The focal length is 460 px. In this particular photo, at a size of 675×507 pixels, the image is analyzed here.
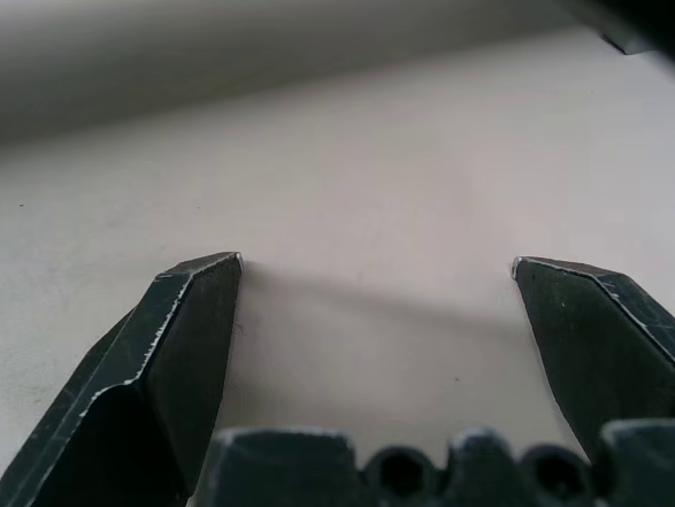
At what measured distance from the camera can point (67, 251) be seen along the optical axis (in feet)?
0.367

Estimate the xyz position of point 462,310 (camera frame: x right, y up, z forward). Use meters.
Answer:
(0.028, -0.013, 0.103)

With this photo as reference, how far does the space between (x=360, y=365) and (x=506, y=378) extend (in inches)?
1.21

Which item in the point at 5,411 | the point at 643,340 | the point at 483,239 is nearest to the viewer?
the point at 643,340

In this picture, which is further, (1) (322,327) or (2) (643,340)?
(1) (322,327)

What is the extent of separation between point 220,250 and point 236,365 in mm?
30

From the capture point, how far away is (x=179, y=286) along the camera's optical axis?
0.073m

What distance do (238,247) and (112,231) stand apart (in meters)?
0.033

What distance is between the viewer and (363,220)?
0.117m

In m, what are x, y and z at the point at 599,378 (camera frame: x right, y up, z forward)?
(0.043, -0.021, 0.073)

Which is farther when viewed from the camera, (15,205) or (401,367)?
(15,205)

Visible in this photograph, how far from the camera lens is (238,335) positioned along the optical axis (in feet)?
0.326

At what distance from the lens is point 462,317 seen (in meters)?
0.101

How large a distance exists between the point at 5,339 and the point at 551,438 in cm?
11.4

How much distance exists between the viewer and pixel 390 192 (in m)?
0.121

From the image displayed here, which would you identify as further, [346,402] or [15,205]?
[15,205]

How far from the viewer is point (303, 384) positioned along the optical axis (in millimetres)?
93

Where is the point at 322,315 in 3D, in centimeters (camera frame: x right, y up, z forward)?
(-0.3, -1.4, 10.2)

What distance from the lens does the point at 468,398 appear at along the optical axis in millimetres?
92

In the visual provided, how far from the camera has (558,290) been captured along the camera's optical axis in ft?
0.279

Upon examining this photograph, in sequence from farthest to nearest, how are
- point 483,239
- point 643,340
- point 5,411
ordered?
point 483,239 > point 5,411 > point 643,340
